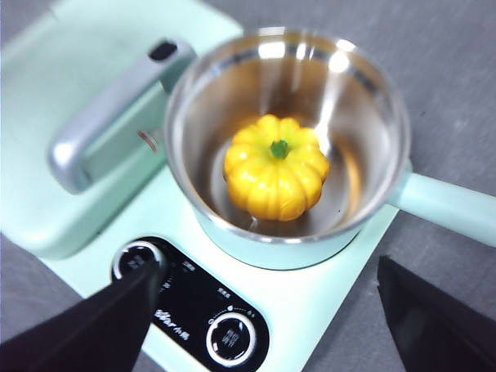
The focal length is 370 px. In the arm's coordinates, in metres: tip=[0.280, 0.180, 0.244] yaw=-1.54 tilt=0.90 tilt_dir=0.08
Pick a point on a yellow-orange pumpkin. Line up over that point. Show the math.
Yellow-orange pumpkin: at (276, 176)
Going straight down, the gripper lands at: (278, 337)
Error right in the picture ≈ 0.001 m
Error up in the picture ≈ 0.096 m
Picture right, in the arm's axes = (cos(yaw), sin(yaw)) = (cos(-1.54), sin(-1.54)) = (0.031, -1.000)
Picture up, in the arm's axes = (-sin(yaw), cos(yaw)) = (1.000, 0.031)
Move = error right · picture right + error up · picture up = 0.001 · (0.031, -1.000) + 0.096 · (1.000, 0.031) = (0.096, 0.002) m
New position = tip + move = (0.280, 0.180) + (0.096, 0.002) = (0.376, 0.182) m
Length of the move = √(0.096² + 0.002²) = 0.096 m
Already lined up (within 0.02 m)? 0.096 ≥ 0.02, so no
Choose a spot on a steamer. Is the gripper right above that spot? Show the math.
Steamer: at (286, 142)
Going straight down, the gripper lands at: (278, 337)
Error right in the picture ≈ 0.008 m
Error up in the picture ≈ 0.119 m
Picture right, in the arm's axes = (cos(yaw), sin(yaw)) = (cos(-1.54), sin(-1.54)) = (0.031, -1.000)
Picture up, in the arm's axes = (-sin(yaw), cos(yaw)) = (1.000, 0.031)
Move = error right · picture right + error up · picture up = 0.008 · (0.031, -1.000) + 0.119 · (1.000, 0.031) = (0.119, -0.004) m
New position = tip + move = (0.280, 0.180) + (0.119, -0.004) = (0.399, 0.176) m
Length of the move = √(0.119² + (-0.004)²) = 0.119 m
Lined up (within 0.02 m)? 0.119 ≥ 0.02, so no
